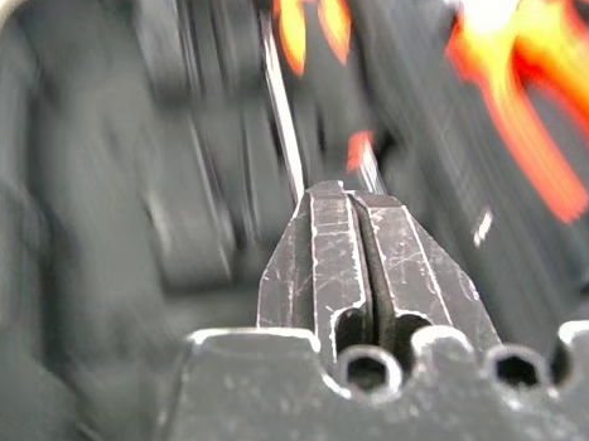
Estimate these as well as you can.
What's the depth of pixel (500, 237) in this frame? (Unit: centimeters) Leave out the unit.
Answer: 16.0
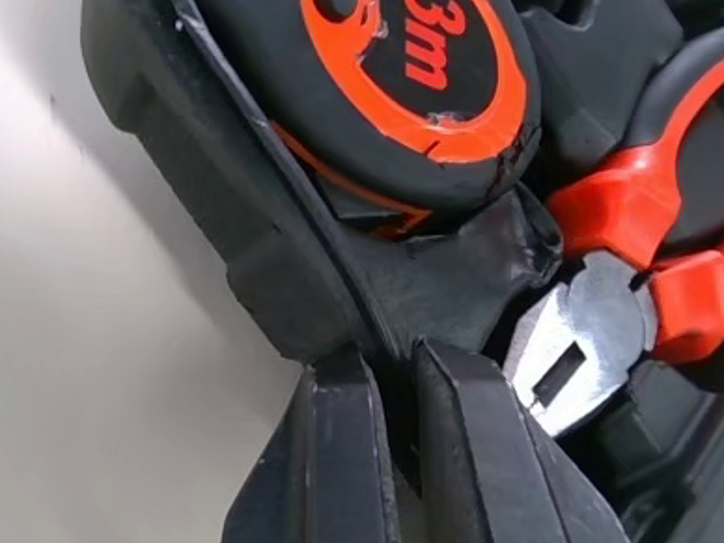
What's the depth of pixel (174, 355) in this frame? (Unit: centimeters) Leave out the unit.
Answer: 11.8
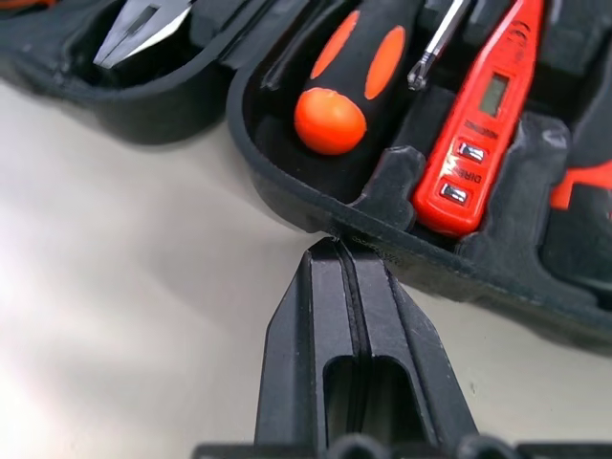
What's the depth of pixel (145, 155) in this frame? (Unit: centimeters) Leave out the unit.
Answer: 12.3
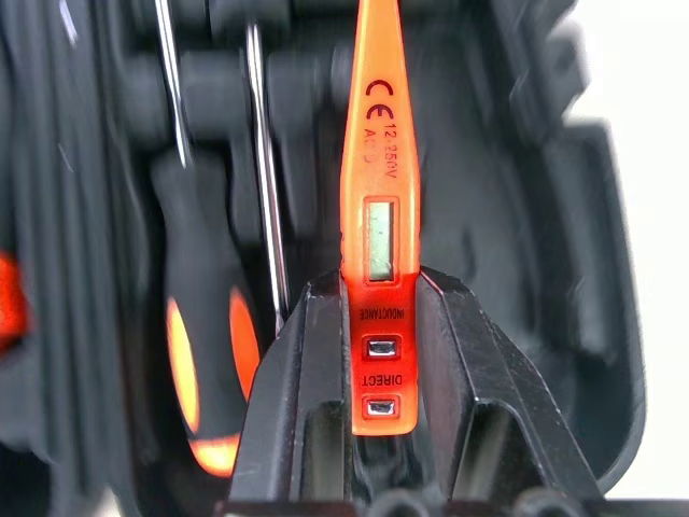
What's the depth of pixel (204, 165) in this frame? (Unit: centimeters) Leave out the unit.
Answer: 11.4
